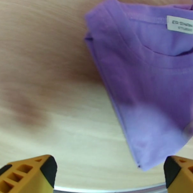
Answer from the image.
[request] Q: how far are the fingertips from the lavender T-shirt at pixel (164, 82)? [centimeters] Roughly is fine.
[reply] 10 cm
